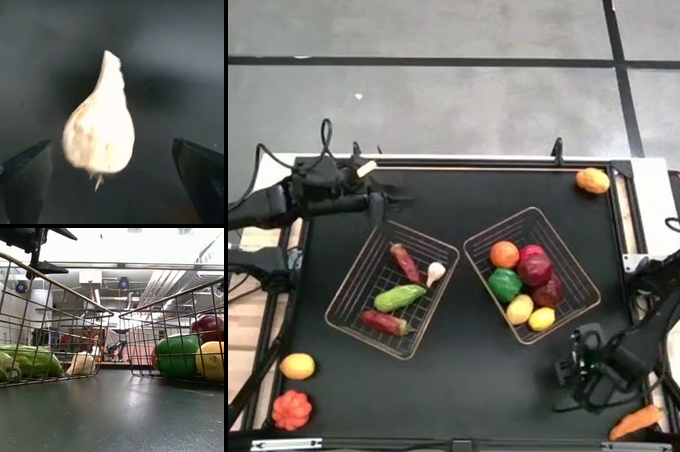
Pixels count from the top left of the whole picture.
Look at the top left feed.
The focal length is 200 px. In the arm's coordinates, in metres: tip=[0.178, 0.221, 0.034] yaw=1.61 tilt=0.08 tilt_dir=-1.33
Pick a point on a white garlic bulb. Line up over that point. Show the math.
White garlic bulb: at (100, 134)
Going straight down, the gripper lands at: (117, 145)
Gap right in the image ≈ -0.010 m
Gap up in the image ≈ 0.006 m
Image right, in the arm's axes = (cos(yaw), sin(yaw)) = (cos(1.61), sin(1.61)) = (-0.039, 0.999)
Image up, in the arm's axes = (-sin(yaw), cos(yaw)) = (-0.999, -0.039)
Move = gap right × image right + gap up × image up = -0.010 × (-0.039, 0.999) + 0.006 × (-0.999, -0.039) = (-0.006, -0.010) m
New position = tip + move = (0.178, 0.221) + (-0.006, -0.010) = (0.172, 0.211) m
Distance to move = √((-0.006)² + (-0.010)²) = 0.012 m
Lined up before moving (within 0.02 m)? 0.012 < 0.02, so yes
